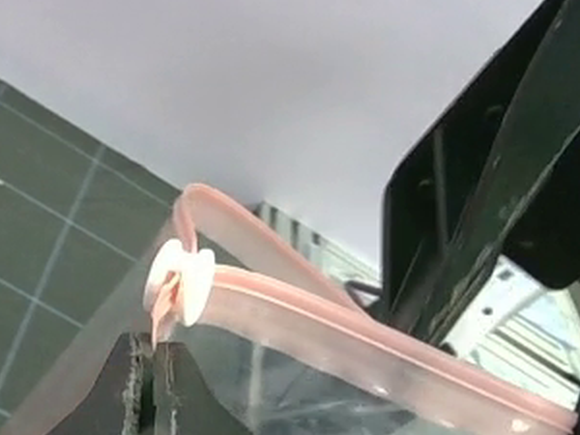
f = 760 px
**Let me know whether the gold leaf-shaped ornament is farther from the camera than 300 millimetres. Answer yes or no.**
not in the image

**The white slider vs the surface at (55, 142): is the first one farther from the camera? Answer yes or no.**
no

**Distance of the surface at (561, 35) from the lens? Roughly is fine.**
178 millimetres

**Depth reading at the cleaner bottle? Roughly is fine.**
not in view

